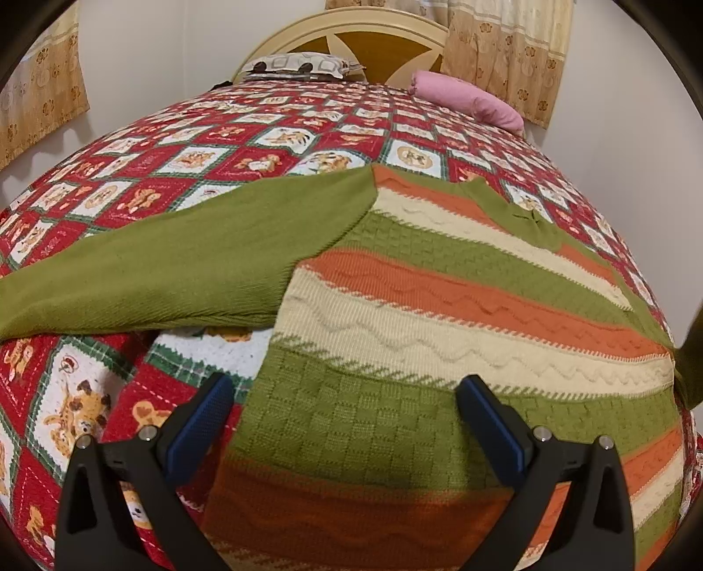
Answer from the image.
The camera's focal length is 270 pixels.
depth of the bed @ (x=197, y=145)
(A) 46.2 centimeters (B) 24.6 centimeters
B
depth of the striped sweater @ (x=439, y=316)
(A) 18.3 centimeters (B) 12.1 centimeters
B
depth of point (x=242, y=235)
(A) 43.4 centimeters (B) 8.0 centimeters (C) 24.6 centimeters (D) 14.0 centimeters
D
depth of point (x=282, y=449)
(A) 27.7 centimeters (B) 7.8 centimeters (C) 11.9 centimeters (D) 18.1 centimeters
B
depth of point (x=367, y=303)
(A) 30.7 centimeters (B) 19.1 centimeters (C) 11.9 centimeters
C
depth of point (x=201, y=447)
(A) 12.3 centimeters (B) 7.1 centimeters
B
